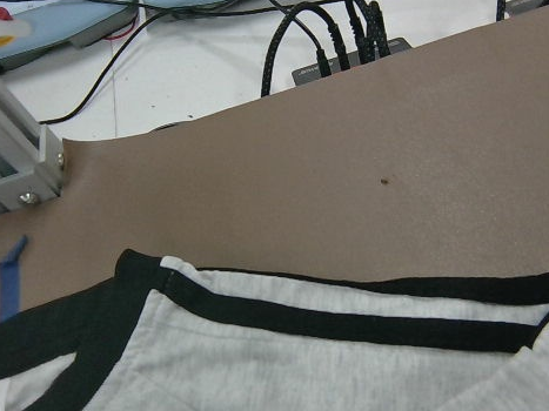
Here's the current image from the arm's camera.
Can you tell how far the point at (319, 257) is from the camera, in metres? 0.237 m
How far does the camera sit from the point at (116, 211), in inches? 10.9 in
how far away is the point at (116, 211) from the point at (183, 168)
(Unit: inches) 1.6 in
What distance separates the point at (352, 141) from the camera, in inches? 10.6 in
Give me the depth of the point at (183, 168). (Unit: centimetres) 28.3 cm
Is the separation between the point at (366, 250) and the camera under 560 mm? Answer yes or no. yes
